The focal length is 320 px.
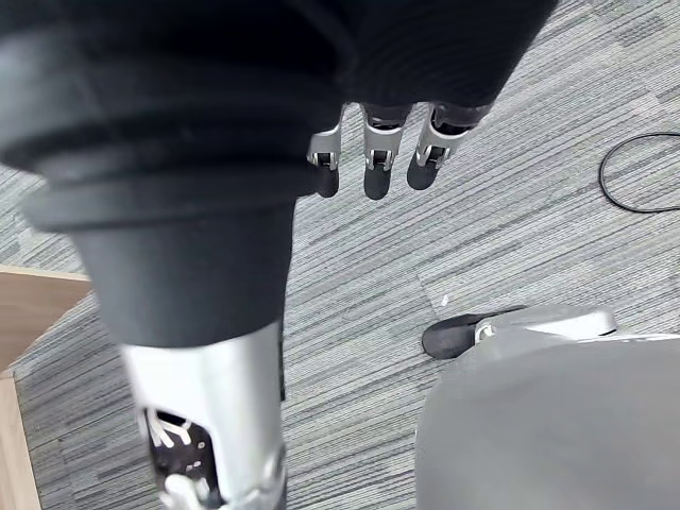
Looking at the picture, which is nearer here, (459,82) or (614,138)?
(459,82)

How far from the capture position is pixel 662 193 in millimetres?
499

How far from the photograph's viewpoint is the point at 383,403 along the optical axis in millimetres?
590

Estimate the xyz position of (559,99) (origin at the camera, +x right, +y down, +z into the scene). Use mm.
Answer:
(406, -299, 560)

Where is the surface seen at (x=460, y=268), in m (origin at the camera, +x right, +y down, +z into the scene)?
(0.234, 0.000, 0.574)

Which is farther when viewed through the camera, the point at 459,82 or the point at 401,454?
the point at 401,454

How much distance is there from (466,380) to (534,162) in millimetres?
519

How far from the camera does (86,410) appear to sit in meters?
0.803

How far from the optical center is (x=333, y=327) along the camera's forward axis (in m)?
0.628

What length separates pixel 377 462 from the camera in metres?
0.581

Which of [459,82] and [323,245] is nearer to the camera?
[459,82]

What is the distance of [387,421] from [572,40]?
30.26 inches

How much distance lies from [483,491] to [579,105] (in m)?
0.684

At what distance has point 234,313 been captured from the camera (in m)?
0.049

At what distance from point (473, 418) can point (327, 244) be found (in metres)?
0.519

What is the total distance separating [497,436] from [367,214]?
53.6 centimetres

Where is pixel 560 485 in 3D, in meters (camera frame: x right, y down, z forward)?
(0.072, 0.067, 0.098)

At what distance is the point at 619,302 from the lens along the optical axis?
505 mm

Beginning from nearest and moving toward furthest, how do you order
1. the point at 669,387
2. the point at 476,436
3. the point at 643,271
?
the point at 669,387 → the point at 476,436 → the point at 643,271

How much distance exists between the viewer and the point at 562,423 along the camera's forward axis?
0.369 feet

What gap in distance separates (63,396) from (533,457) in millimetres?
1092

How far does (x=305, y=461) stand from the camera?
61.7 centimetres

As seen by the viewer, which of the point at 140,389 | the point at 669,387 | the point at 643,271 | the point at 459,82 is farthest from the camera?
the point at 643,271
